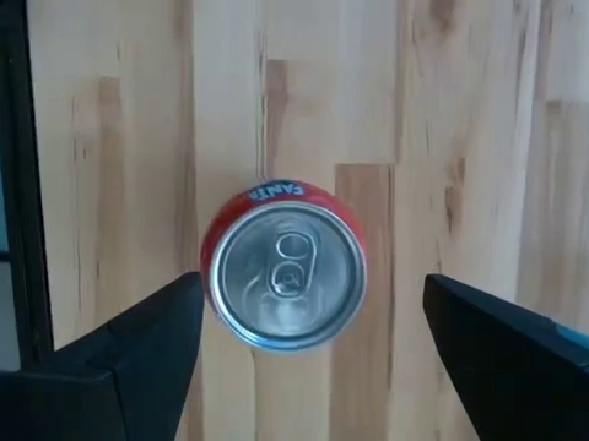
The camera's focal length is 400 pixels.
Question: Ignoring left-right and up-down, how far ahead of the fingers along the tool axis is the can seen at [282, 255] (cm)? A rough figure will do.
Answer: I'd say 3 cm.

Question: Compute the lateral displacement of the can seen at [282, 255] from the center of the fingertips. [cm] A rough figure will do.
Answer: For the can seen at [282, 255]: 1 cm left.

